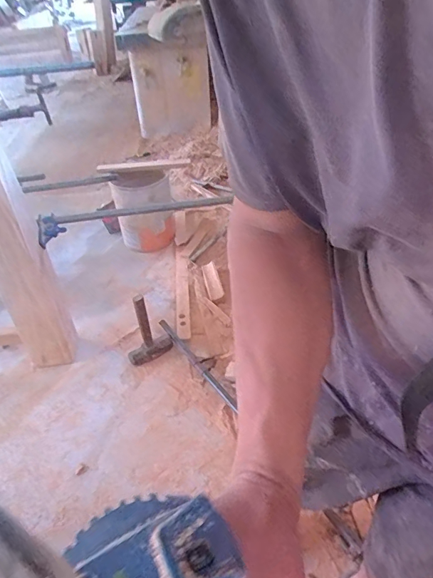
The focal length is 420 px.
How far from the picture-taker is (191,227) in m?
2.408

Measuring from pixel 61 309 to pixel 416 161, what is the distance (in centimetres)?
142.5

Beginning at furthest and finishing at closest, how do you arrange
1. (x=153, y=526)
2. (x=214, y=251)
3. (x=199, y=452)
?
(x=214, y=251), (x=199, y=452), (x=153, y=526)

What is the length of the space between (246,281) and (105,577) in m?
0.259

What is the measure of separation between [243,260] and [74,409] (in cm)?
125.5

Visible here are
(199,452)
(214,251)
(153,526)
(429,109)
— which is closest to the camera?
(153,526)

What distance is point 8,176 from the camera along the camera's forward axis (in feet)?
3.930

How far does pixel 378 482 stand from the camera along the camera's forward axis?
60.1 cm

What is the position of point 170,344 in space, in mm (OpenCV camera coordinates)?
(-178, 215, 1642)

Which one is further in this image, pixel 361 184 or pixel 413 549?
pixel 413 549

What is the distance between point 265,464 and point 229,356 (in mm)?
1274

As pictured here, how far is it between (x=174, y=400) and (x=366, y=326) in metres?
1.193

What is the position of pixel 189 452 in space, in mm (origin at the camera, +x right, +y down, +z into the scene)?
(-84, 501, 1305)

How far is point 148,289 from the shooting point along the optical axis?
1920 millimetres

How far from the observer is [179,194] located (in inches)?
100.27

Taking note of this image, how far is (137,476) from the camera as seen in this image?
123.9 cm

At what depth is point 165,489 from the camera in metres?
1.217

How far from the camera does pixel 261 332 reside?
0.352 metres

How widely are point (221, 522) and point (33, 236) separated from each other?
1291mm

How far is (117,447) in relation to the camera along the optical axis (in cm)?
131.4

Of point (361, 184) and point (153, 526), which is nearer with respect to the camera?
point (153, 526)

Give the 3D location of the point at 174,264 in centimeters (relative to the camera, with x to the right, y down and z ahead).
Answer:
(-20.5, -11.7, 204.9)

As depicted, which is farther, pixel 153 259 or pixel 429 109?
pixel 153 259
